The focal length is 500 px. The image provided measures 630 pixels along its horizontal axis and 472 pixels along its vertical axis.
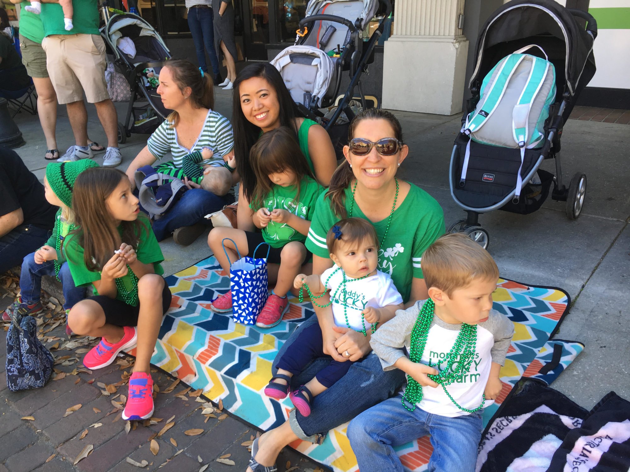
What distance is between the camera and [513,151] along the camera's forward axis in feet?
11.0

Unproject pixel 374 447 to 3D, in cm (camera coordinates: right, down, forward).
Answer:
(22, 77, 182)

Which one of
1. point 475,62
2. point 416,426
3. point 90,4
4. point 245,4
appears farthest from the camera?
point 245,4

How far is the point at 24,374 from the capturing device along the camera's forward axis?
2.58 meters

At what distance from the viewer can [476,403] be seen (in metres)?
1.86

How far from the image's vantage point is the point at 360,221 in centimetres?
213

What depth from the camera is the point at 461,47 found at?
6746 millimetres

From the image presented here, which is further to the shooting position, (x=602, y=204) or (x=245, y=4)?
(x=245, y=4)

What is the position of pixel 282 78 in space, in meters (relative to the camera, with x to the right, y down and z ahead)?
(-0.20, -0.94, 2.99)

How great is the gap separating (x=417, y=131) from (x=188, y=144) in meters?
3.58

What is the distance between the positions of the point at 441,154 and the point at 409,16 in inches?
104

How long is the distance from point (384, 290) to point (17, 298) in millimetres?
2713

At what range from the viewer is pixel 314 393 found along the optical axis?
6.80ft

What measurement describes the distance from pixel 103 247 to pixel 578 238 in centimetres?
313

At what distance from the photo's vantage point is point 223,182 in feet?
11.7

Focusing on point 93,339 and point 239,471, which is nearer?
point 239,471

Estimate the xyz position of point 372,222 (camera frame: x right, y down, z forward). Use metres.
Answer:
(0.26, -0.06, 2.26)

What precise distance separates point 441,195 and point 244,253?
7.09 ft

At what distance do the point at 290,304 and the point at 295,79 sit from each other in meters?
2.31

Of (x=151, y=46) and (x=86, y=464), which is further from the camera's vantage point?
(x=151, y=46)

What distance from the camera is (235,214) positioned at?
3303 mm

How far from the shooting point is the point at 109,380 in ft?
8.72

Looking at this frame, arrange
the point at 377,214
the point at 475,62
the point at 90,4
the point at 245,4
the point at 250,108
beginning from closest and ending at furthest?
the point at 377,214 < the point at 250,108 < the point at 475,62 < the point at 90,4 < the point at 245,4
